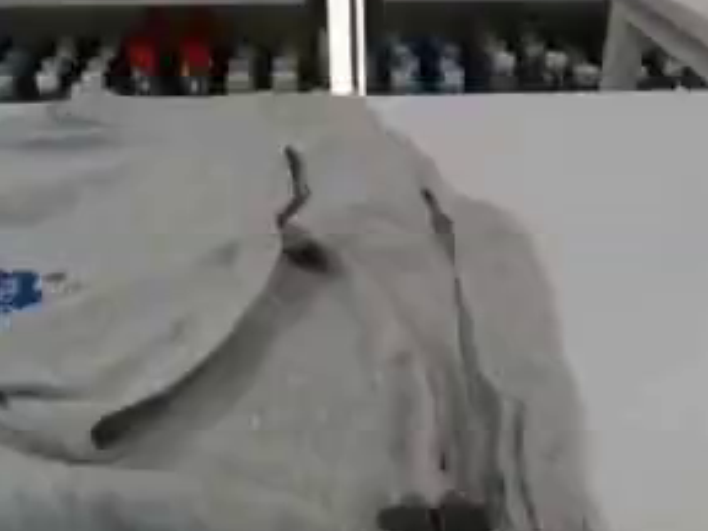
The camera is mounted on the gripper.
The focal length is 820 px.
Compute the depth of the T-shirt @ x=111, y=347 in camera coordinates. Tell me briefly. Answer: The T-shirt @ x=111, y=347 is at a depth of 0.298 metres.
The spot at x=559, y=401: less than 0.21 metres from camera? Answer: nope
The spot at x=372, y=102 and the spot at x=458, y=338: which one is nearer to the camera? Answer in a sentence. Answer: Of the two, the spot at x=372, y=102 and the spot at x=458, y=338, the one nearest the camera is the spot at x=458, y=338.
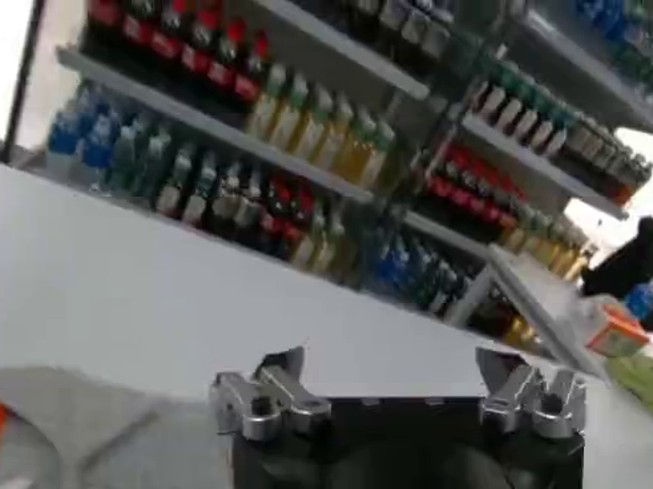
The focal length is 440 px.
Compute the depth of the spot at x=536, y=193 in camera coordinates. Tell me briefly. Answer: The spot at x=536, y=193 is at a depth of 1.849 metres.
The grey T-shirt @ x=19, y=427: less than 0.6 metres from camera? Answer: yep
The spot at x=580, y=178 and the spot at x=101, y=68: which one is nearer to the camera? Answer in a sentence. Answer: Of the two, the spot at x=580, y=178 and the spot at x=101, y=68, the one nearest the camera is the spot at x=101, y=68.
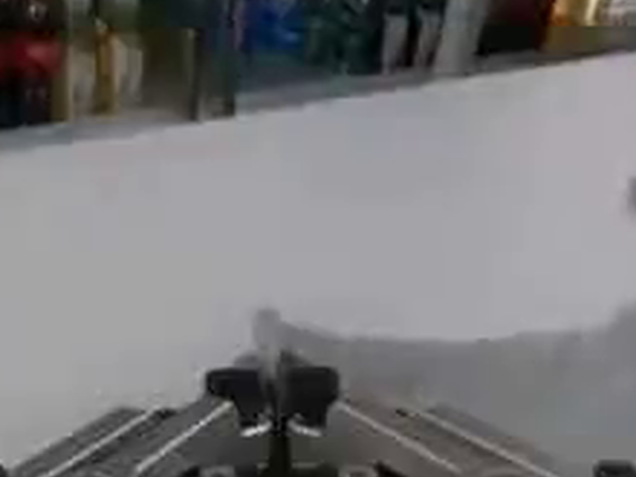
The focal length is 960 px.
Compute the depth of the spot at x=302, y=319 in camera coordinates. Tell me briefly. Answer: The spot at x=302, y=319 is at a depth of 0.392 metres.
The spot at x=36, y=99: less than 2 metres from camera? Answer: yep
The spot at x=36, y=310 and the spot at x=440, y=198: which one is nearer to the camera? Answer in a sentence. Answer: Of the two, the spot at x=36, y=310 and the spot at x=440, y=198, the one nearest the camera is the spot at x=36, y=310.
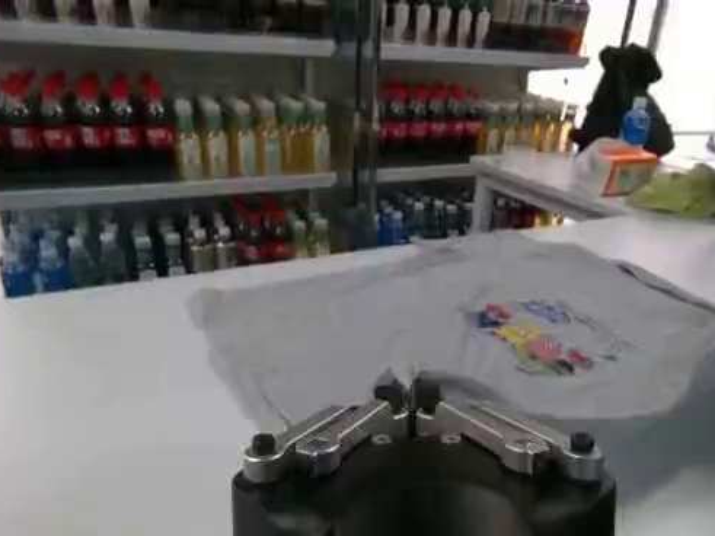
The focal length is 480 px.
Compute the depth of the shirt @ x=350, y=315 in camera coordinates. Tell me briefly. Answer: The shirt @ x=350, y=315 is at a depth of 0.538 metres.
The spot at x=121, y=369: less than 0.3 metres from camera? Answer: nope
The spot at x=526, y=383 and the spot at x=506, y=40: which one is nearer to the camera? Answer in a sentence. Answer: Of the two, the spot at x=526, y=383 and the spot at x=506, y=40, the one nearest the camera is the spot at x=526, y=383.
